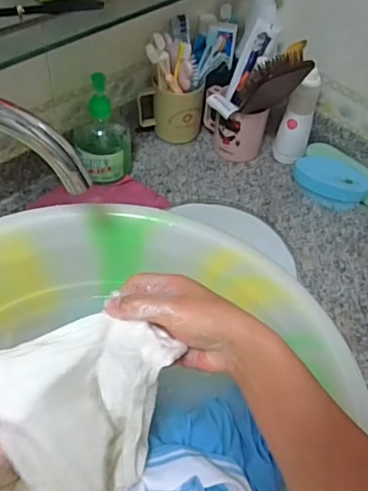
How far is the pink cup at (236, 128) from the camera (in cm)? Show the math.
Edges: (225, 88), (225, 159)
Real size: about 11.8 cm
Size in the image = 159 - 88 = 71 px
Focal length: about 510 px
Depth = focal length * real size / size in the image = 510 * 11.8 / 71 = 84.8 cm
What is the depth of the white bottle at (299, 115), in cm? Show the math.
Edges: (315, 66), (284, 164)
Real size: about 16.5 cm
Size in the image = sqrt((315 - 284)^2 + (164 - 66)^2) = 103 px
Depth = focal length * real size / size in the image = 510 * 16.5 / 103 = 81.7 cm
